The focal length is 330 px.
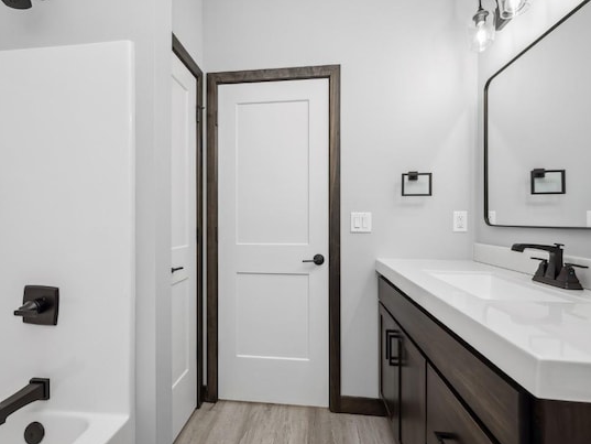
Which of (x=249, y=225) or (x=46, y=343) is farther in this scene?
(x=249, y=225)

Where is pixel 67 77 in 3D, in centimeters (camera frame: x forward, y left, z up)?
(96, 69, 44)

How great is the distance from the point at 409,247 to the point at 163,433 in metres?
1.59

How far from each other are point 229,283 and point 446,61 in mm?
1908

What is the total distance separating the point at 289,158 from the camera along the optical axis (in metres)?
2.08

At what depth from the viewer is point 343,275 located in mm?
2054

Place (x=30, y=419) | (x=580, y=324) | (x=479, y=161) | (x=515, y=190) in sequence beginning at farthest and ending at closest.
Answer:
(x=479, y=161) → (x=515, y=190) → (x=30, y=419) → (x=580, y=324)

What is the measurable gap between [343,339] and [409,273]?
805 mm

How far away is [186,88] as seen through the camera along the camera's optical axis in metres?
1.85

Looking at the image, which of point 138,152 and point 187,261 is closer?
point 138,152

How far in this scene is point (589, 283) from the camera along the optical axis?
3.92 feet

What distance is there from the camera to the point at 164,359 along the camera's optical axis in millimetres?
1050

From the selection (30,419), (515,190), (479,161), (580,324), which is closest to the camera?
(580,324)

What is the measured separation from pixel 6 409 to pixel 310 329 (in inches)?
60.4

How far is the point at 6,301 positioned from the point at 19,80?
2.25 feet

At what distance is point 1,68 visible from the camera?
97 cm

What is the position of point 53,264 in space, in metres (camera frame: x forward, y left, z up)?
(0.96, 0.74, -0.13)

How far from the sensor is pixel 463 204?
6.65 ft

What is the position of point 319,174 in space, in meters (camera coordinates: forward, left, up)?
(2.07, -0.15, 0.29)

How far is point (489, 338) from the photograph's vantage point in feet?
2.26

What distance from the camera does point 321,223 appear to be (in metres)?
2.06

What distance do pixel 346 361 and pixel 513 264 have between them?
1066 mm

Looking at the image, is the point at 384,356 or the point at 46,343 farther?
the point at 384,356
